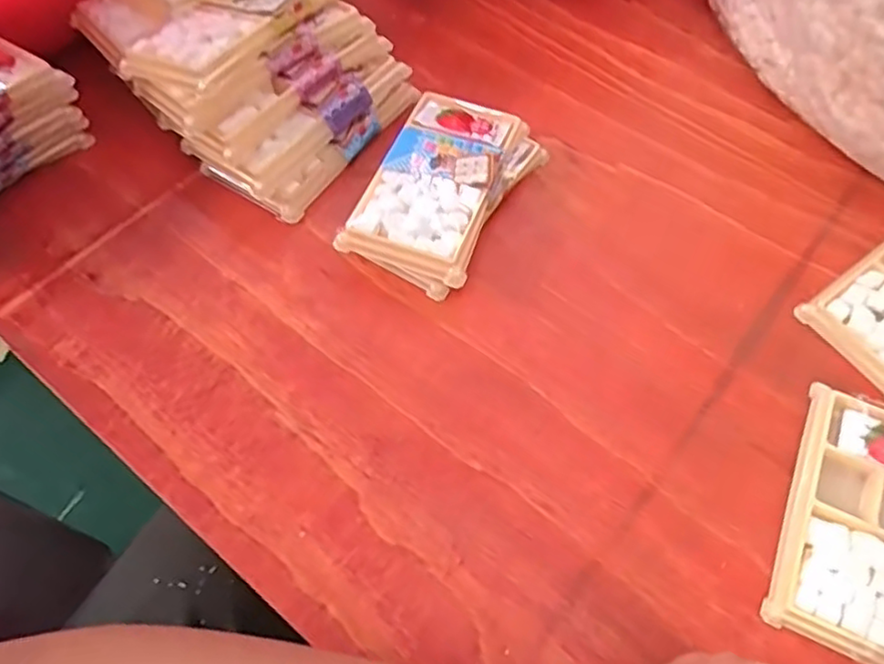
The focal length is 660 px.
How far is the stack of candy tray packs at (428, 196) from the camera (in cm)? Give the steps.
Opposite edges: (496, 110), (395, 275)
Real size ≈ 12.3 cm
Size in the image = √((496 - 395)² + (275 - 110)²) = 193 px
Distance = focal length × real size / size in the image = 660 × 12.3 / 193 = 42.1 cm
